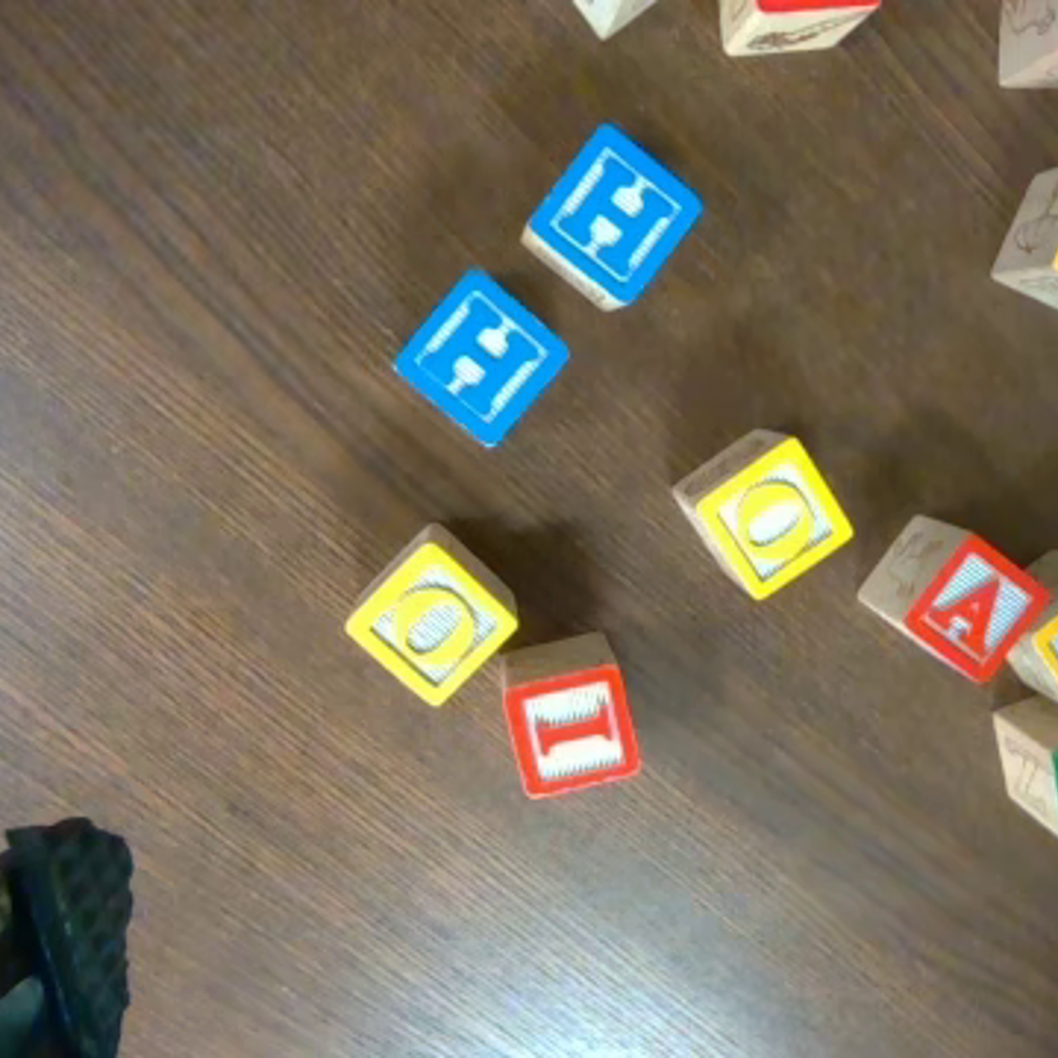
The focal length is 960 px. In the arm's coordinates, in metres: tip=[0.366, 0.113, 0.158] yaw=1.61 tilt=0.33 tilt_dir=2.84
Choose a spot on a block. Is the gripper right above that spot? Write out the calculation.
Block: at (436, 615)
Spot straight below the gripper: (523, 567)
Offset right in the picture ≈ -0.022 m
Offset up in the picture ≈ -0.006 m
Picture right, in the arm's axes = (cos(yaw), sin(yaw)) = (cos(1.61), sin(1.61)) = (-0.039, 0.999)
Picture up, in the arm's axes = (-sin(yaw), cos(yaw)) = (-0.999, -0.039)
Move = offset right × picture right + offset up × picture up = -0.022 × (-0.039, 0.999) + (-0.006) × (-0.999, -0.039) = (0.007, -0.022) m
Goal = tip + move = (0.366, 0.113) + (0.007, -0.022) = (0.373, 0.091) m
Length of the move = √(0.007² + (-0.022)²) = 0.023 m
Lined up (within 0.02 m)? 0.023 ≥ 0.02, so no
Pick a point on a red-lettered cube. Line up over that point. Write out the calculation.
Red-lettered cube: at (944, 586)
Spot straight below the gripper: (523, 567)
Offset right in the picture ≈ 0.106 m
Offset up in the picture ≈ 0.000 m
Picture right, in the arm's axes = (cos(yaw), sin(yaw)) = (cos(1.61), sin(1.61)) = (-0.039, 0.999)
Picture up, in the arm's axes = (-sin(yaw), cos(yaw)) = (-0.999, -0.039)
Move = offset right × picture right + offset up × picture up = 0.106 × (-0.039, 0.999) + 0.000 × (-0.999, -0.039) = (-0.004, 0.106) m
Goal = tip + move = (0.366, 0.113) + (-0.004, 0.106) = (0.362, 0.219) m
Length of the move = √((-0.004)² + 0.106²) = 0.106 m
Lined up already (within 0.02 m)? 0.106 ≥ 0.02, so no
